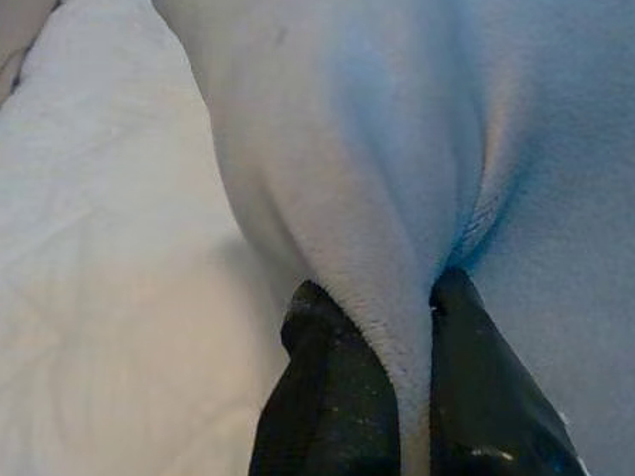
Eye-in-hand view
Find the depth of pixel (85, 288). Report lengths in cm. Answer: It's roughly 41.3 cm from the lens.
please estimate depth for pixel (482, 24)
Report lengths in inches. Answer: It's about 4.1 in away.
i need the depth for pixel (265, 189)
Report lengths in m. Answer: Its depth is about 0.090 m.
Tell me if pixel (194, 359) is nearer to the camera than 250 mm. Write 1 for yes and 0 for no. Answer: 0
